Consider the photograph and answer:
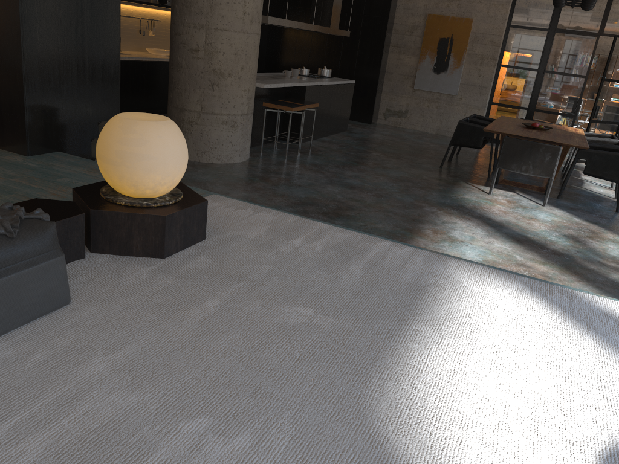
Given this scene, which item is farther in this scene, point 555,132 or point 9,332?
point 555,132

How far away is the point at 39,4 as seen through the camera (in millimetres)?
3948

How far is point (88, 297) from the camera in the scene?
225 centimetres

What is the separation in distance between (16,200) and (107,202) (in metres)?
0.93

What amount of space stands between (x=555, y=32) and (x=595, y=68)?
239 inches

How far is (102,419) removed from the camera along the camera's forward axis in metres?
1.58

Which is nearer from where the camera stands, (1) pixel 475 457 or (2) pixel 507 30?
(1) pixel 475 457

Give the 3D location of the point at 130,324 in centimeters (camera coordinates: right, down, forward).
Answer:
(-70, 36, 210)

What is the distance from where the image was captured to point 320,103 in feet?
29.0

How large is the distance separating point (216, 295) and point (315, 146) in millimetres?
6294

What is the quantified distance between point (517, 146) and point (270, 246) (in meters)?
4.77

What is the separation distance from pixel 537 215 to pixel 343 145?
11.8 ft

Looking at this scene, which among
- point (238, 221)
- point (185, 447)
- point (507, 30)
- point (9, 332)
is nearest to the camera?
point (185, 447)

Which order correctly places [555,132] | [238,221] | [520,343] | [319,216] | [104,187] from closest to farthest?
[520,343]
[104,187]
[238,221]
[319,216]
[555,132]

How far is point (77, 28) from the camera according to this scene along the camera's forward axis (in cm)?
430

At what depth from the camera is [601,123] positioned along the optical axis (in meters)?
10.1

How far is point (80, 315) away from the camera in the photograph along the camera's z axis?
2106mm

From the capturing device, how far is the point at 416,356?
2.14 metres

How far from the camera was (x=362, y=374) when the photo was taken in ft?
6.47

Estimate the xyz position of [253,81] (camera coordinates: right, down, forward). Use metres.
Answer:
(-0.69, -1.87, 6.66)

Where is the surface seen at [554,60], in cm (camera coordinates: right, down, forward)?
(478, -336, 1048)

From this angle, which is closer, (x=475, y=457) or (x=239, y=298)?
(x=475, y=457)

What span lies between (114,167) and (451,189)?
16.7ft
